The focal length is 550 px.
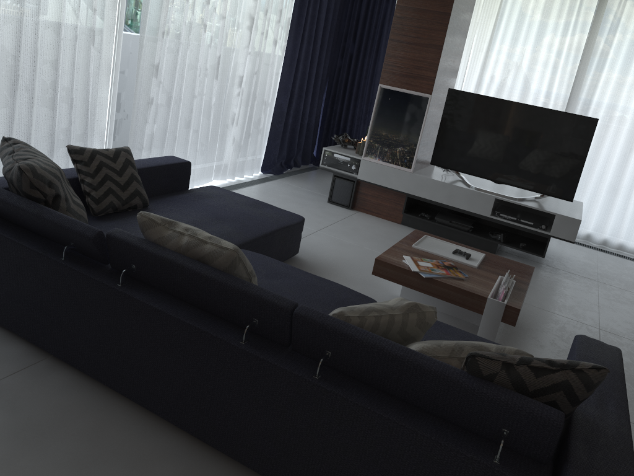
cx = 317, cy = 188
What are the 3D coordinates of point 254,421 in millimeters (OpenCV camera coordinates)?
(-205, 757, 1781)

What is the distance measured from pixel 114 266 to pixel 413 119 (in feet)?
10.9

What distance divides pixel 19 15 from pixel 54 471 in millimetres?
2450

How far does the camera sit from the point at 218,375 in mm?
1821

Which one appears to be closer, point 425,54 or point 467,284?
point 467,284

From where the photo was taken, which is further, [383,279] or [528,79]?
[528,79]

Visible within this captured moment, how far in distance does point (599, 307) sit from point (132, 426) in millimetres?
3370

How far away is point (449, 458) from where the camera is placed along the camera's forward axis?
1.49m

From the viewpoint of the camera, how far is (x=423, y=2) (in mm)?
4683

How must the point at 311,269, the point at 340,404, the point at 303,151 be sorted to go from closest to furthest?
the point at 340,404
the point at 311,269
the point at 303,151

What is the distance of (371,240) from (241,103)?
1.84 meters

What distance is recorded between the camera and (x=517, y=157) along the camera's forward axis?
15.3ft

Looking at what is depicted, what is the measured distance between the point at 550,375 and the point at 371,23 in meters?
5.45

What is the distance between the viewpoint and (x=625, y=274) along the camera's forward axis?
489cm

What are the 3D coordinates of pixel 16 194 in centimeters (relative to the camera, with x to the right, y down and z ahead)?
(-124, 2, 226)

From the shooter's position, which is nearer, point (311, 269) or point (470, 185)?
point (311, 269)

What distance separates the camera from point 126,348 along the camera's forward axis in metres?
2.00

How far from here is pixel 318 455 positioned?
169 cm

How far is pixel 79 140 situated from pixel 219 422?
2518 mm

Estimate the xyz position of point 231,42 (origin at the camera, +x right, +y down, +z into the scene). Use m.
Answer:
(-0.75, -1.29, 4.81)

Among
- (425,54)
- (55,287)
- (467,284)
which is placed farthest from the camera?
(425,54)

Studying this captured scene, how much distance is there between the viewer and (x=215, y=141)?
5013mm

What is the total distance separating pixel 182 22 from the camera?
416cm
